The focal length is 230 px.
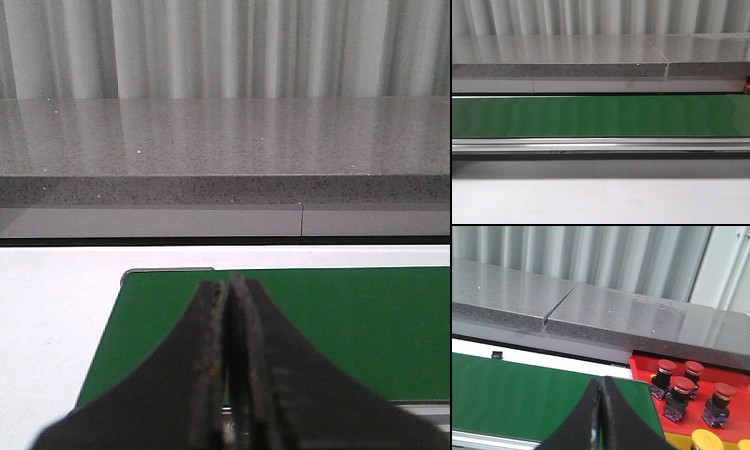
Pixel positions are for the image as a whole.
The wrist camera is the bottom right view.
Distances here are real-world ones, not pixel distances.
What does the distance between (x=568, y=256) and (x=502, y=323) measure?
680mm

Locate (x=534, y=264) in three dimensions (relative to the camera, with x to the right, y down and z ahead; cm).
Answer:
(-31.6, -32.6, 111.4)

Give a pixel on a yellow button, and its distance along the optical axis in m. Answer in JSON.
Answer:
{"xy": [707, 436], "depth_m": 0.285}

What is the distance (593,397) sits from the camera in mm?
91

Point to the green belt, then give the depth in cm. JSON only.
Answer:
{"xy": [522, 389], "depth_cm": 31.8}

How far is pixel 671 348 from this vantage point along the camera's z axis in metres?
0.543

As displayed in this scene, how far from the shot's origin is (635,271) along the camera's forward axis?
109.2cm

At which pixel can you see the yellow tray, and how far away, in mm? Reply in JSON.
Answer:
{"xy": [678, 441], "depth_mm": 348}

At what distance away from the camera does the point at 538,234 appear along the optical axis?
1074 mm

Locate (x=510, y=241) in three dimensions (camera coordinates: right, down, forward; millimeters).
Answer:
(-418, -426, 1080)

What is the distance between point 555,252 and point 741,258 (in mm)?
838

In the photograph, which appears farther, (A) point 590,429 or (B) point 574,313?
(B) point 574,313

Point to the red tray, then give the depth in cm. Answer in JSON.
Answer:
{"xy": [639, 364], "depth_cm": 56.8}

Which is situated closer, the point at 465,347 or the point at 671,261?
the point at 465,347

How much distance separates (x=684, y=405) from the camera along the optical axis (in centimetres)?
40.1

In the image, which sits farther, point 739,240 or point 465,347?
point 739,240

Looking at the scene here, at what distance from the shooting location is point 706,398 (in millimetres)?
507

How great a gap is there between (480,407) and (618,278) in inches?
38.21

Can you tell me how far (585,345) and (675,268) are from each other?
0.745 metres

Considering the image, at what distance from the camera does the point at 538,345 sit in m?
0.574

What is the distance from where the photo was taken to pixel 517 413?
0.276m
